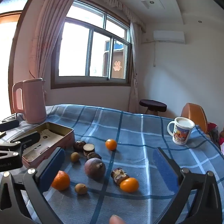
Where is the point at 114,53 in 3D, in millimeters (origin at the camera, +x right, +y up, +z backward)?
(70, 1244, -2010)

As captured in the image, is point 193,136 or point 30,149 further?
point 193,136

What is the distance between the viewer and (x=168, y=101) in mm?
2285

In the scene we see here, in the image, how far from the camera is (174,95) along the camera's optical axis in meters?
2.157

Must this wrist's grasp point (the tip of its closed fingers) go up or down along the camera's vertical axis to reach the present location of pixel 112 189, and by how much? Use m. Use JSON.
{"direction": "down", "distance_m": 0.126}

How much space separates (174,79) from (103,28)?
6.073ft

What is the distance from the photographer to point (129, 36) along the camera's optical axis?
207.8 cm

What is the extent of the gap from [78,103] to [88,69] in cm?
56.7

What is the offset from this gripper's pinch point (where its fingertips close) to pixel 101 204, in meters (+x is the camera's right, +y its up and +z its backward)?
(-0.014, -0.137, -0.019)

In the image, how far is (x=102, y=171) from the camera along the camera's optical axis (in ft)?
0.673

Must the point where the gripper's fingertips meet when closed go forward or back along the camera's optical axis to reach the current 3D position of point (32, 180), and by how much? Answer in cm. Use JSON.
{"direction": "back", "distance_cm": 8.1}

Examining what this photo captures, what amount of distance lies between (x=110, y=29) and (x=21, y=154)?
242.9 centimetres

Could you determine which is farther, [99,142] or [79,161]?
[99,142]

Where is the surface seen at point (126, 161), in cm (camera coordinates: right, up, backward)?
(4.4, -14.4, -28.0)

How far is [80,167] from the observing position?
241 mm

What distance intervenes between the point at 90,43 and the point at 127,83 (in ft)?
4.405

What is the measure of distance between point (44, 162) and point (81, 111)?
481 mm

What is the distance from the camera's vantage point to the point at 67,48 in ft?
3.950

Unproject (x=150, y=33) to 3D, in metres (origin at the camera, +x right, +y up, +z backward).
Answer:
(1.020, 2.085, -2.071)

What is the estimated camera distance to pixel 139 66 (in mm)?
2565

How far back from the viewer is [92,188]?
0.602 feet

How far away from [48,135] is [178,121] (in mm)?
543

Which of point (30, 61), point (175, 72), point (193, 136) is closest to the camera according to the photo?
point (193, 136)

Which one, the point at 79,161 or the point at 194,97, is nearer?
the point at 79,161

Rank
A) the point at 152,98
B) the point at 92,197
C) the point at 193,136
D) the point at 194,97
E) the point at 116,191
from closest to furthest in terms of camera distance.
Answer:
the point at 92,197 < the point at 116,191 < the point at 193,136 < the point at 194,97 < the point at 152,98

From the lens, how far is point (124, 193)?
175 mm

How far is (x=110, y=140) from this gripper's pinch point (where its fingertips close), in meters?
0.214
